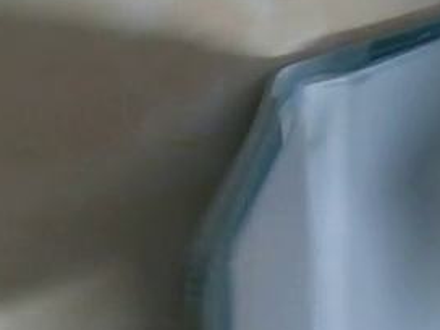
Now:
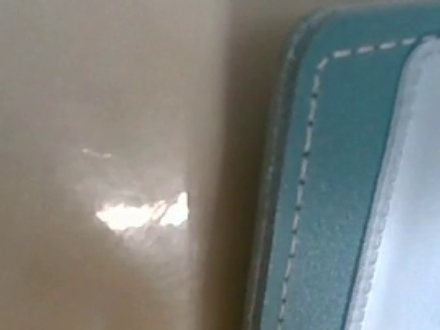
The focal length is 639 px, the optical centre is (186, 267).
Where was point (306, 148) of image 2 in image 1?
moved
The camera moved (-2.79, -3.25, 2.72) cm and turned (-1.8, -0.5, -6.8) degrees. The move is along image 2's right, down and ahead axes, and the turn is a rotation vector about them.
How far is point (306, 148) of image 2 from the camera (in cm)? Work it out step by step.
Match in image 1: it moved, so can't triangulate
Depth by eye ~ 6.5 cm
